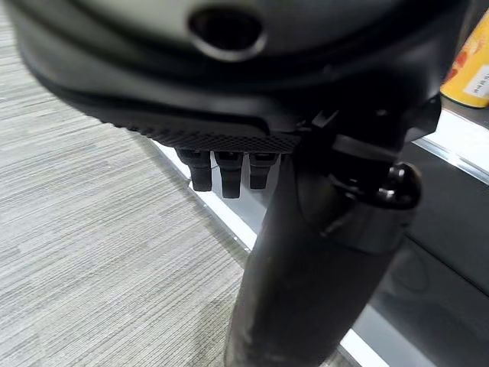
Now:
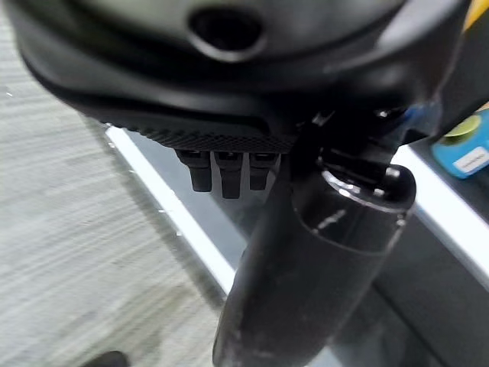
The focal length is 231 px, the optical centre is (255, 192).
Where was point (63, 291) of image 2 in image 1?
[168, 330]
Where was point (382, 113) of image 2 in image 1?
on the gripper
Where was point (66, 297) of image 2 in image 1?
[171, 335]
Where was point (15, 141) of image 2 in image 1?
[120, 202]
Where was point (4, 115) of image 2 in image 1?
[110, 182]
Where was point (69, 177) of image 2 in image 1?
[162, 225]
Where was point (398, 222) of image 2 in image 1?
on the gripper
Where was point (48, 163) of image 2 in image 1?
[146, 216]
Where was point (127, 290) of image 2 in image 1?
[221, 327]
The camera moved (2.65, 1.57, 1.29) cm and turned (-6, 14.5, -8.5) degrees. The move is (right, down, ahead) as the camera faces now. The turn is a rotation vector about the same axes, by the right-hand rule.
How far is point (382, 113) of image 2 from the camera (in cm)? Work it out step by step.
Match in image 1: it moves with the camera, so can't triangulate
Depth by eye ≈ 5.9 cm
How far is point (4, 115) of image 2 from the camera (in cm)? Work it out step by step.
Match in image 1: (110, 182)
Lens distortion: too large to triangulate
Depth by eye ≈ 60.5 cm
